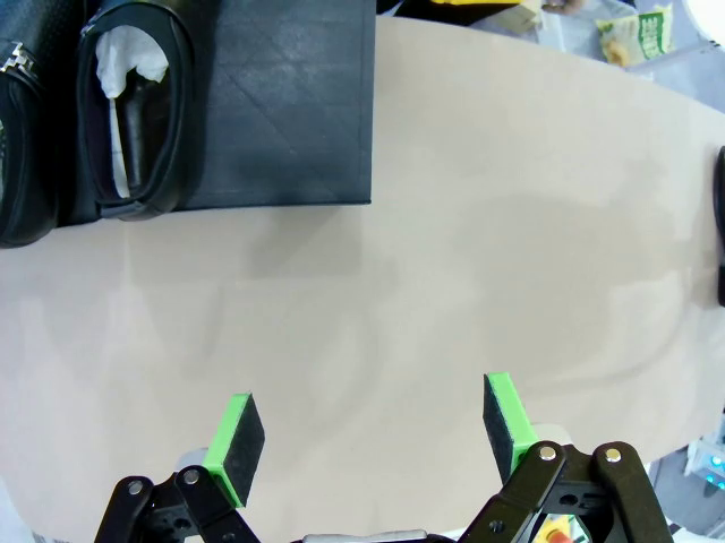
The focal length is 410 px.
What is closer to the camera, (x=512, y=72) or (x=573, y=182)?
(x=512, y=72)

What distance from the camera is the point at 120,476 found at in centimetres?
36.3

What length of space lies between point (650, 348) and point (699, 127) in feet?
1.189

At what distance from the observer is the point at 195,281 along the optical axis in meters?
0.358

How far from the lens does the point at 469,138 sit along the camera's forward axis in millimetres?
391

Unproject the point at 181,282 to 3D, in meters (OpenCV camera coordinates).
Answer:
(-0.169, 0.004, 0.356)

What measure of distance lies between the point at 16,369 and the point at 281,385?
12.08 inches

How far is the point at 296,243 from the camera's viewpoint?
0.372m

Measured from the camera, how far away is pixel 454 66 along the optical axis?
37.9 centimetres

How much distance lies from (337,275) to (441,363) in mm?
143

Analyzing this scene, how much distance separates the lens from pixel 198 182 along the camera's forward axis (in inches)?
11.28

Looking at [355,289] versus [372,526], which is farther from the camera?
[372,526]

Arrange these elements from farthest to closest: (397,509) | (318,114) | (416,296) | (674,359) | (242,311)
(674,359) → (397,509) → (416,296) → (242,311) → (318,114)

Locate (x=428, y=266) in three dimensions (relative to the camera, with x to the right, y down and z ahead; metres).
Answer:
(0.063, -0.012, 0.400)

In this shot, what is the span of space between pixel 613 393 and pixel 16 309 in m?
0.732

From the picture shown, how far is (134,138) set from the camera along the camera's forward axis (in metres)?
0.232

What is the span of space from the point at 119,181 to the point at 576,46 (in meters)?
1.767

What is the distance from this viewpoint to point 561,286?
434mm

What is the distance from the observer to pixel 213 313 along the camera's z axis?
365mm

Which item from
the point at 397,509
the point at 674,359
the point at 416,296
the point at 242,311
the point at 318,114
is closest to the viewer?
the point at 318,114

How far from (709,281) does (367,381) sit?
0.573 meters

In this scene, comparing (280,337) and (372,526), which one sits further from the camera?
(372,526)

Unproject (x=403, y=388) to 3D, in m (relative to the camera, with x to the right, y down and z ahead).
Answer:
(0.041, 0.113, 0.411)
